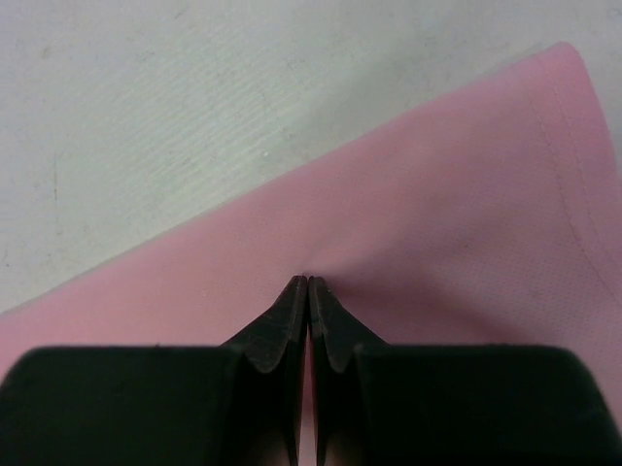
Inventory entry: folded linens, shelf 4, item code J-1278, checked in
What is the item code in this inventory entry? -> The item code is J-1278.
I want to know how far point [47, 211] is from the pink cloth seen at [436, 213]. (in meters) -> around 0.172m
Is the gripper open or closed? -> Closed, or very nearly so.
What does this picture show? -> It shows a pink cloth lying on a pale surface, with the dark fingers of a gripper in front of it.
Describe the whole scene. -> A piece of pink fabric with a stitched edge is spread over a pale grey or white surface with some small specks on it. Two black gripper fingers reach in from the bottom, with their tips close together over the fabric. The lighting is dim and the picture is slightly soft.
